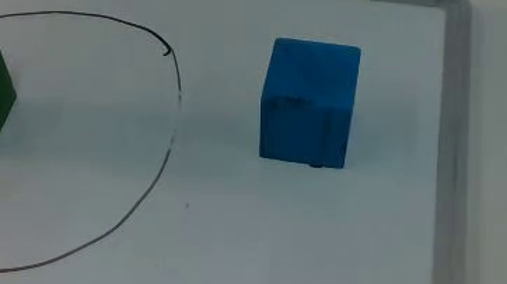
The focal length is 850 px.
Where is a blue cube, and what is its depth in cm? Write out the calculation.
Position in the image: (311, 77)
Edge pixels: (299, 160), (315, 43)
Apparent span = √((315 − 299)² + (160 − 43)²) = 118 px
Physical span ≈ 6.8 cm
Distance = focal length × physical span / apparent span = 850 × 6.8 / 118 = 49.0 cm
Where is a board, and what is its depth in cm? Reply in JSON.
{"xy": [327, 267], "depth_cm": 44.7}
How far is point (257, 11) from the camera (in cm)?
58.5
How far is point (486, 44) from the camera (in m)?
0.568
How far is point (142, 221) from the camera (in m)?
0.467
